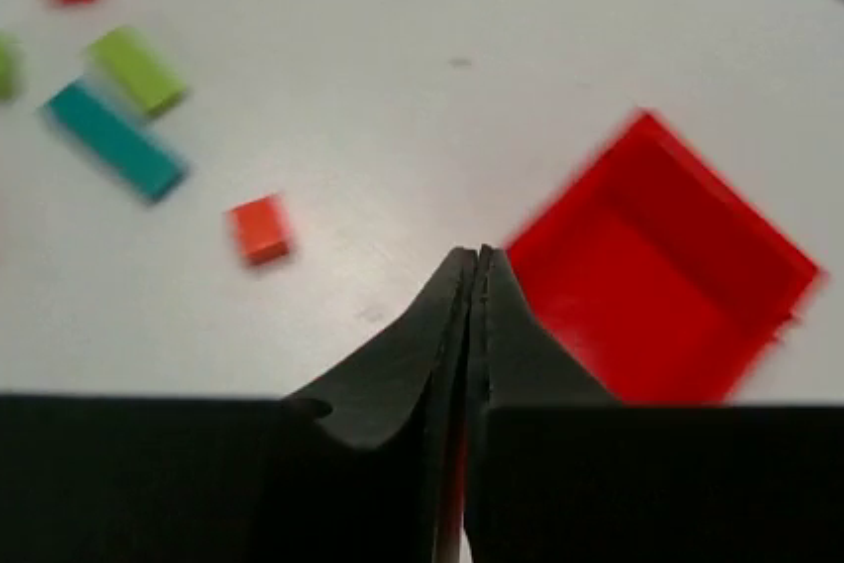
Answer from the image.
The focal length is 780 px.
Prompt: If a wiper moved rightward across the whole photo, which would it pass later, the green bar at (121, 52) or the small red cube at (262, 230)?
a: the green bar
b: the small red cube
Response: b

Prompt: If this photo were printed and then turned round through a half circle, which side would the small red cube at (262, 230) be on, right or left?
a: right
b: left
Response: a

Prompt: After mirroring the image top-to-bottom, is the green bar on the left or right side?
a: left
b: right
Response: a

